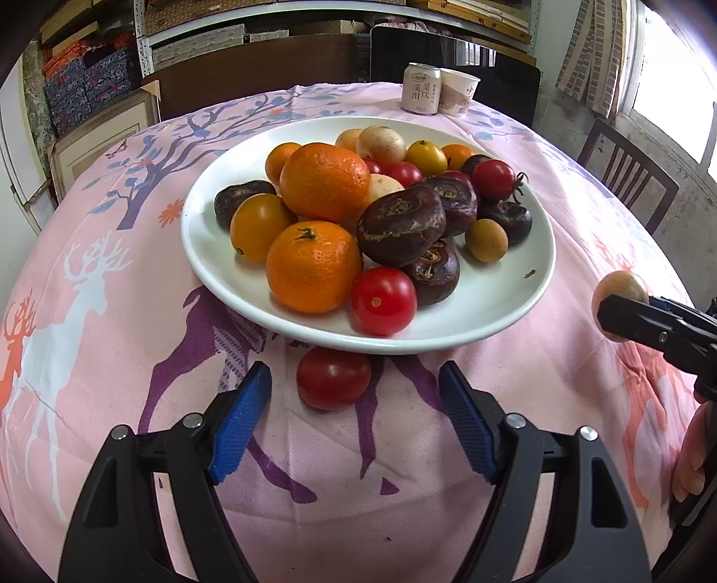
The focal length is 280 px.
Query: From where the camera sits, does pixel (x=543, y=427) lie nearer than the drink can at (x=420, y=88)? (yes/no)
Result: Yes.
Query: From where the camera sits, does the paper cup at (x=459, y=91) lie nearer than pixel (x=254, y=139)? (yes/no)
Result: No.
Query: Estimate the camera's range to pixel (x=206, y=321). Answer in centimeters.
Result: 13.9 centimeters.
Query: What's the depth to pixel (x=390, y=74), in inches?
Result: 33.2 inches.
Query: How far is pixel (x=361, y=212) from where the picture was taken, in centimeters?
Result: 13.2 centimeters.
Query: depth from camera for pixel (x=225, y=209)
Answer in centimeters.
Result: 15.5 centimeters.
